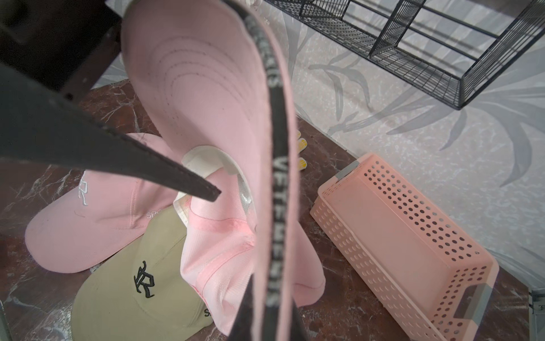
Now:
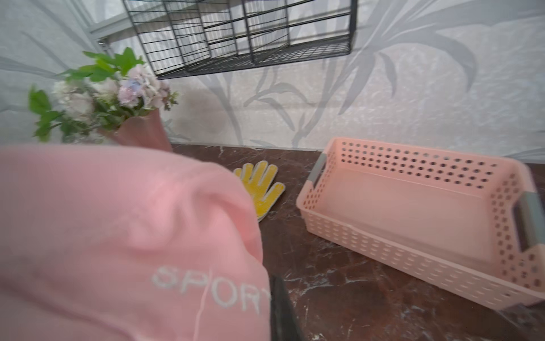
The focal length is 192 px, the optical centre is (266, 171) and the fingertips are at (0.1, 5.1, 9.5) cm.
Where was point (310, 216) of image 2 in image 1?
[322, 205]
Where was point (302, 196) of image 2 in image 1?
[325, 186]
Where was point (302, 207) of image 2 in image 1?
[320, 194]
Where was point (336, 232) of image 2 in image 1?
[335, 229]
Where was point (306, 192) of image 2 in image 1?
[329, 185]
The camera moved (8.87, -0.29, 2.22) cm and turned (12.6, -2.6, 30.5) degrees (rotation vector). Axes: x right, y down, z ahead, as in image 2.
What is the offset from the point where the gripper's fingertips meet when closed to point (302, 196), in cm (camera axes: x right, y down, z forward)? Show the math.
Match in image 1: (325, 186)
Lens distortion: small
Without the rotation = (325, 186) rotated by (-12.6, 2.6, -30.5) degrees = (346, 192)
Parallax in x = 346 - 302 = 44 px
Pixels from centre = 346 - 266 = 80 px
Depth = (focal length * move right - pixels from centre * move ahead) / parallax = (192 * 8.87 - 80 * 2.22) / 44 = (1703.04 - 177.6) / 44 = 1525.44 / 44 = 34.7 cm
Right of the camera ≈ 6.6 cm
Down from the camera ≈ 4.1 cm
From the fingertips = (right, down, depth) - fingertips = (6.6, 4.1, 34.7) - (0.1, 5.1, 9.5) = (6.5, -1.0, 25.2) cm
Between the fingers? no
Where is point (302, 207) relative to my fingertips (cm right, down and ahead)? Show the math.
Match in image 1: (320, 194)
Lens distortion: small
Without the rotation = (320, 194) rotated by (-12.6, 2.6, -30.5) degrees = (347, 202)
Parallax in x = 347 - 302 = 45 px
Pixels from centre = 347 - 266 = 81 px
Depth = (focal length * move right - pixels from centre * move ahead) / parallax = (192 * 8.87 - 81 * 2.22) / 45 = (1703.04 - 179.82) / 45 = 1523.22 / 45 = 33.8 cm
Right of the camera ≈ 6.3 cm
Down from the camera ≈ 5.8 cm
From the fingertips = (right, down, depth) - fingertips = (6.3, 5.8, 33.8) - (0.1, 5.1, 9.5) = (6.2, 0.7, 24.3) cm
Between the fingers? no
